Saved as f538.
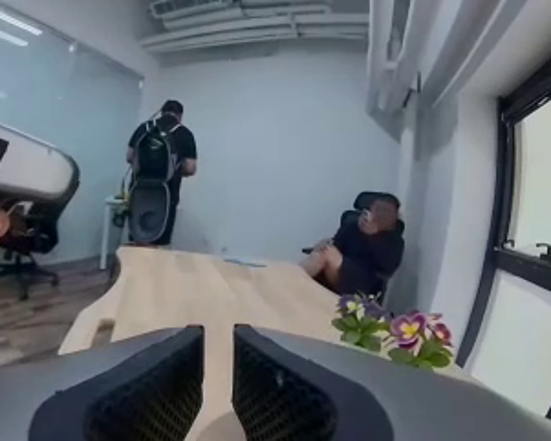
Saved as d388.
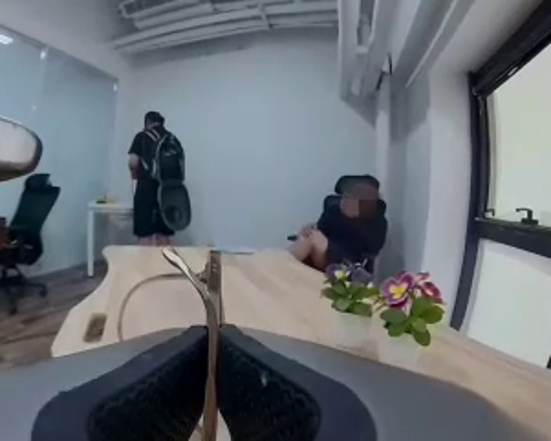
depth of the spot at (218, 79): 2.79 meters
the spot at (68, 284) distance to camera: 2.07 meters
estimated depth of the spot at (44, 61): 1.84 meters
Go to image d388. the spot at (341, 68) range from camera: 1.97 meters
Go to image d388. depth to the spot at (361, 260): 1.81 meters
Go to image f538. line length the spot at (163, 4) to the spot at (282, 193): 2.39 meters
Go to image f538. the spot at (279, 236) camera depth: 2.84 meters
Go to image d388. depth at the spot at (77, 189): 2.50 meters
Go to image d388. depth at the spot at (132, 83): 2.99 meters
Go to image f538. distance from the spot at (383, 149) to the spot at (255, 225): 1.46 meters
